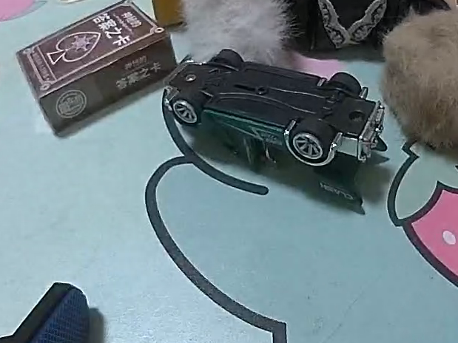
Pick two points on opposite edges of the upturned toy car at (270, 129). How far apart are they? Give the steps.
Real size ≈ 3.2 cm
Edge pixels: (258, 162), (294, 70)
Size in the image = √((294 − 258)² + (162 − 70)²) = 99 px
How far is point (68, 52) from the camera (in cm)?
15.9
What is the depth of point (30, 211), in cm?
13.4
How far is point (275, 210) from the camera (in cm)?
13.6
